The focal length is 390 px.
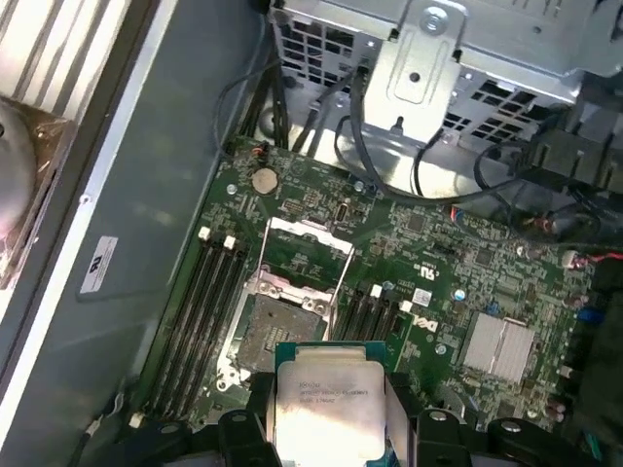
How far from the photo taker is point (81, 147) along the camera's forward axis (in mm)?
159

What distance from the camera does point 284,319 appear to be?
29.6 cm

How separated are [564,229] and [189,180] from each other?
283mm

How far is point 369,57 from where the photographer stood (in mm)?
254

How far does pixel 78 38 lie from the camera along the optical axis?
0.34 metres

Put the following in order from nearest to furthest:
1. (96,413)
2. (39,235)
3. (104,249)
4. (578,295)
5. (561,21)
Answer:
1. (39,235)
2. (104,249)
3. (561,21)
4. (96,413)
5. (578,295)

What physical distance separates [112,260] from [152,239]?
0.135 feet

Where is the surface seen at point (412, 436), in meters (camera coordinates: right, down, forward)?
(0.030, 0.057, 0.111)

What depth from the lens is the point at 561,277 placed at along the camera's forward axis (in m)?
0.30

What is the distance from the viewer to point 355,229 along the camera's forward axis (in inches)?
11.93

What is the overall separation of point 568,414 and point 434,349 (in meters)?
0.11

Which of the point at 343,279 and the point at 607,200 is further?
the point at 343,279

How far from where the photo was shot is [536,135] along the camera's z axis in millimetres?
248

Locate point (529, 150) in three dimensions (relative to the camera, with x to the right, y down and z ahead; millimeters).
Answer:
(139, -55, 243)

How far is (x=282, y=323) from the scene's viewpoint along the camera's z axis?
0.30 meters

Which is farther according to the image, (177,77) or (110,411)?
(110,411)

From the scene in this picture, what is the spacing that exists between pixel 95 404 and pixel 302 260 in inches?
6.73

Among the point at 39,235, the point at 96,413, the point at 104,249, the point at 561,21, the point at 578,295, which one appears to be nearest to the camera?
the point at 39,235

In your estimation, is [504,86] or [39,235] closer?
[39,235]

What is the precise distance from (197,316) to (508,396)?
24.6 centimetres

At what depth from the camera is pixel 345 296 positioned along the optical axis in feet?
0.98

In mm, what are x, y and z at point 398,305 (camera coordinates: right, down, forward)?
(67, 50, 288)

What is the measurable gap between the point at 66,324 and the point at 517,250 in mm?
303
